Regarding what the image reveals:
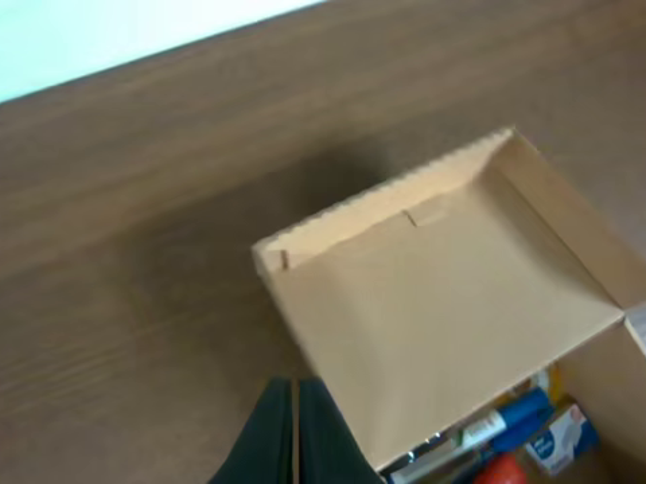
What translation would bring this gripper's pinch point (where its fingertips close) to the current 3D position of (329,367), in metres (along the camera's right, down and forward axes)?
(0.009, 0.041, 0.165)

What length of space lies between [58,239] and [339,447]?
0.352m

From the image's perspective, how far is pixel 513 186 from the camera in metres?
0.320

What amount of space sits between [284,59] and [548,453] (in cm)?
40.4

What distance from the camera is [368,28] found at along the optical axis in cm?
43.9

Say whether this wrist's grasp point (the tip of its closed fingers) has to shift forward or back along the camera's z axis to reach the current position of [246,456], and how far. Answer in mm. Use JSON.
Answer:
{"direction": "back", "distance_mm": 34}

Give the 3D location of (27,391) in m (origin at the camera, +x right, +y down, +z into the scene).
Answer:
(-0.219, 0.111, 0.310)

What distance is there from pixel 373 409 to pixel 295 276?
9.3cm

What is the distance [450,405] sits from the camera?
25.8 cm

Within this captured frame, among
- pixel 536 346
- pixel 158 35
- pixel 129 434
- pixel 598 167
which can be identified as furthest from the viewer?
pixel 598 167

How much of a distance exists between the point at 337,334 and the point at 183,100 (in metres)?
0.258

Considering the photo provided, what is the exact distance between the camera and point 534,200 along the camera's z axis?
1.018ft

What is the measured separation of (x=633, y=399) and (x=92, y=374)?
38.6 centimetres

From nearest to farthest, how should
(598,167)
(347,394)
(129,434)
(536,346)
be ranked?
(347,394) → (536,346) → (129,434) → (598,167)

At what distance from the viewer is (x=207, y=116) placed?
1.273 feet

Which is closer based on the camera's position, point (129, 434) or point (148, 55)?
point (129, 434)

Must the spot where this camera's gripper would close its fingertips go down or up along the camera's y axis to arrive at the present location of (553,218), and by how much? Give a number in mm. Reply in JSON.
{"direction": "up", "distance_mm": 50}

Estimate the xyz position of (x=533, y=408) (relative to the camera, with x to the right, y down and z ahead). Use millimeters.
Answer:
(158, 125, 335)

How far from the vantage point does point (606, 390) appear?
1.067 ft

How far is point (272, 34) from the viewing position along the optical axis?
0.420 meters

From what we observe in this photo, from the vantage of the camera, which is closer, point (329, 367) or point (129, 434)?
point (329, 367)

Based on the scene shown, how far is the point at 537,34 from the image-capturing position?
1.540ft

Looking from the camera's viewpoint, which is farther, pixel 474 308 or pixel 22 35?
pixel 22 35

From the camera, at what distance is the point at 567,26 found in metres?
0.478

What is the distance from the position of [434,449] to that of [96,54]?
16.71 inches

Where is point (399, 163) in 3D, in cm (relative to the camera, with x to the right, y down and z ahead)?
(6.9, -7.2, 40.5)

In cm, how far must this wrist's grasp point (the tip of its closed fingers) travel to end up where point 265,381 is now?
25.8
